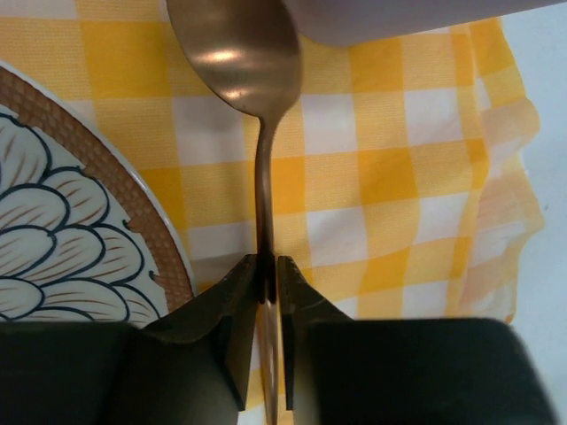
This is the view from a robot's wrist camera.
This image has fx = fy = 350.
Operator: What depth does the camera see the point at (239, 320) at (centimeters)? Reply in plain English.
Robot: The point at (239, 320) sits 9.6 centimetres from the camera.
Operator: Distance of the point at (391, 269) from camera < 40 centimetres?
Robot: yes
Operator: Find the distance between the point at (281, 122) and the camera. Answer in centimeters. Reply in plain English.
Robot: Looking through the camera, the point at (281, 122) is about 14.3 centimetres away.
Operator: Find the depth of the point at (490, 136). Answer in centimeters. Reply in plain English.
Robot: Measured from the camera, the point at (490, 136) is 16.3 centimetres away.
Operator: What distance separates the point at (239, 320) from the point at (391, 269) (centimeters)? Reply in plain English.
Robot: The actual distance between the point at (239, 320) and the point at (391, 269) is close to 10.1 centimetres.
Operator: How far off is the point at (539, 90) from whoever took this picture (centimeters)? Reply in plain English.
Robot: The camera sees the point at (539, 90) at a depth of 20.0 centimetres.
Operator: i need the depth for the point at (121, 245)
Answer in centimeters. Reply in plain English.
Robot: Along the camera's viewing axis, the point at (121, 245) is 12.2 centimetres out.
